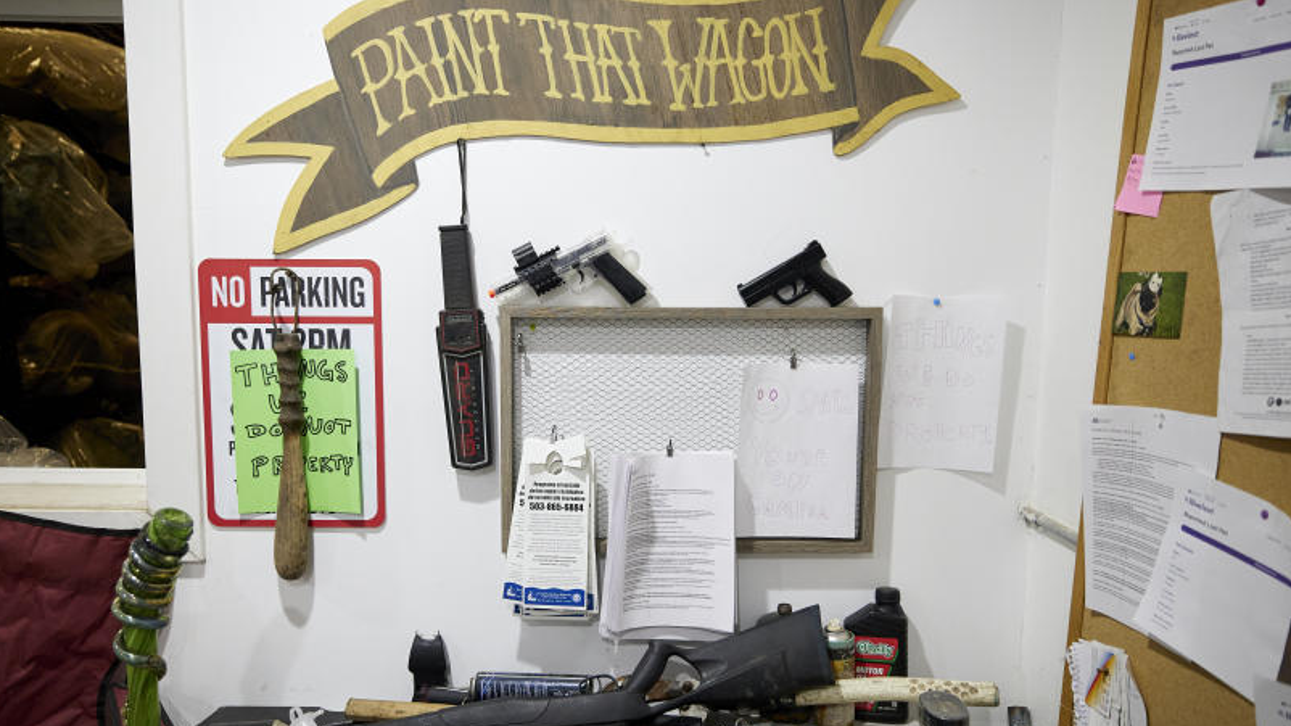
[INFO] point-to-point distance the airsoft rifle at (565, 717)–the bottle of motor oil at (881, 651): 0.55 m
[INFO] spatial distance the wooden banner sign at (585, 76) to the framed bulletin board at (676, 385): 0.52 m
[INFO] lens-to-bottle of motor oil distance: 1.54 m
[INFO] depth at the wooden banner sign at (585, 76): 1.47 m
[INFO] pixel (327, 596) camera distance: 1.57 m
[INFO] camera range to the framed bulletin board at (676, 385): 1.52 m
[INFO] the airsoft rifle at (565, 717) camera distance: 1.39 m
